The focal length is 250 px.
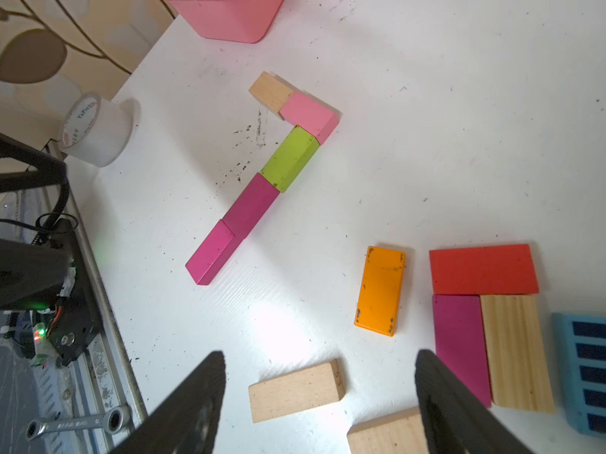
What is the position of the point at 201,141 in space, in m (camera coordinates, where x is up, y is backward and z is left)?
(0.102, -0.329, 0.129)

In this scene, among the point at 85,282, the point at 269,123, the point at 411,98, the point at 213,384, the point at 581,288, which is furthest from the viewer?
the point at 85,282

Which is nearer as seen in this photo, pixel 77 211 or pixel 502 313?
pixel 502 313

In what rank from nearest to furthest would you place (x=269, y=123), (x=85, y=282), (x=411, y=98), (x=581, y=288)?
(x=581, y=288) → (x=411, y=98) → (x=269, y=123) → (x=85, y=282)

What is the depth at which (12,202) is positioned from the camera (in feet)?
1.639

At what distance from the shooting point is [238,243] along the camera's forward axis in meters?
0.262

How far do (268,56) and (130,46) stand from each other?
0.375 metres

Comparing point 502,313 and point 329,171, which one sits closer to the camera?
point 502,313

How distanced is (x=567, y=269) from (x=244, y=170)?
283mm

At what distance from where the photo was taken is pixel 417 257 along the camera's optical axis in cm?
19.4

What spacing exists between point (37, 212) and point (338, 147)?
0.523 metres

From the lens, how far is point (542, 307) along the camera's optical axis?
0.518 ft

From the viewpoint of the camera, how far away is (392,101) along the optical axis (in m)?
0.236

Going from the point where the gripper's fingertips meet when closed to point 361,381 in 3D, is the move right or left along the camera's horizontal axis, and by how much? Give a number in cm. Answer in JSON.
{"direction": "right", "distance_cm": 3.9}

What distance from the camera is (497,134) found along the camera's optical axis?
19.3 centimetres

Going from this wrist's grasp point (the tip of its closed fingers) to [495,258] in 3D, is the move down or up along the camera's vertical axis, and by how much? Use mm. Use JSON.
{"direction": "up", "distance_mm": 30}

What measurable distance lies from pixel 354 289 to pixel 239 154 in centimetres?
19.3

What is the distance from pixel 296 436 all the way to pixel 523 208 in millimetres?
231

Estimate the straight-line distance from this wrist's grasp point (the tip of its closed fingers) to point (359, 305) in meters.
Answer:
0.101

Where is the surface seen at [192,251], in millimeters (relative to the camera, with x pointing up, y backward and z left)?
(-25, -288, 122)

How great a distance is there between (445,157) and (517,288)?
0.104 metres

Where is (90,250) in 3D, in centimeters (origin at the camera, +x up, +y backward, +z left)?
(-3.0, -36.5, 29.3)

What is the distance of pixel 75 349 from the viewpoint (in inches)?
12.14

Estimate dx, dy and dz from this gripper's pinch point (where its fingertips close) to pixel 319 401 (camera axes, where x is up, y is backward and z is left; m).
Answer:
(-0.069, -0.090, -0.007)

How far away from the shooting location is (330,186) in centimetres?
24.0

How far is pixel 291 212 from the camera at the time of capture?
25.0 cm
